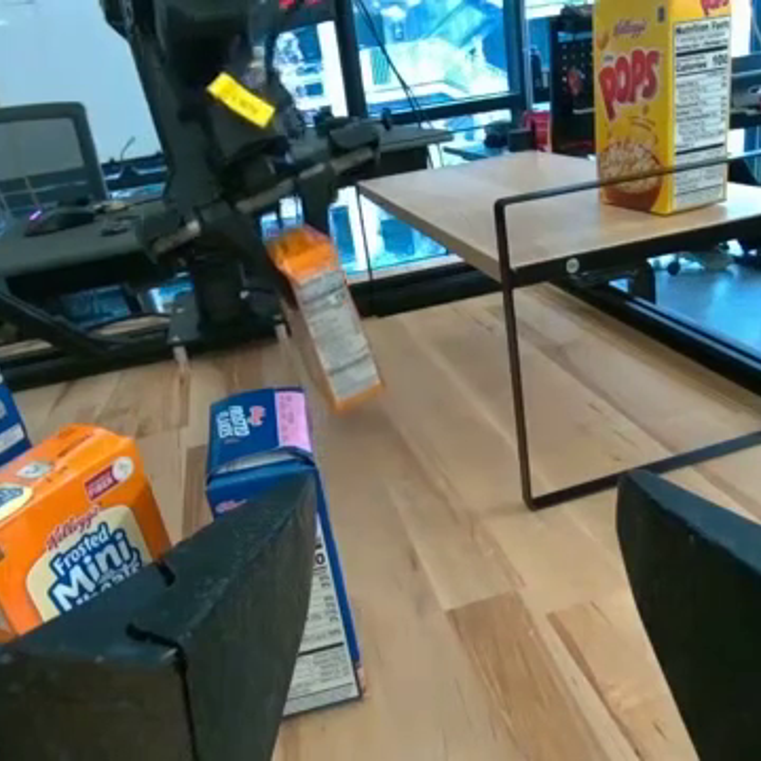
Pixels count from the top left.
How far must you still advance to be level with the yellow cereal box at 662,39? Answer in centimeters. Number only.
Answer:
31
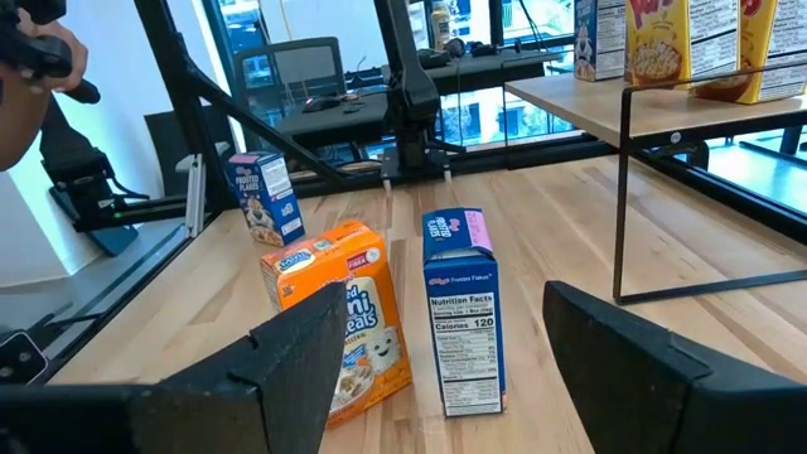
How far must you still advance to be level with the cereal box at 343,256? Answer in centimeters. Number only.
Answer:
14
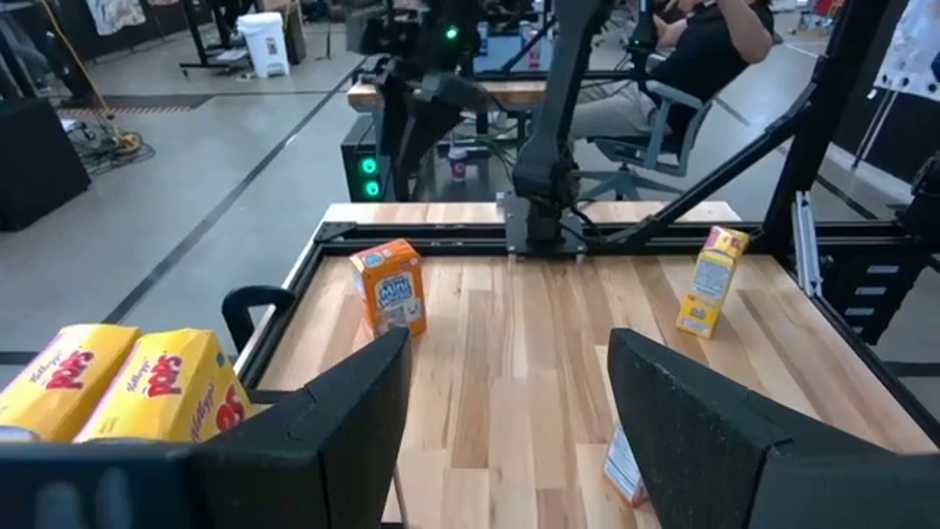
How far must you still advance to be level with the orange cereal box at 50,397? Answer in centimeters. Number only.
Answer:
8
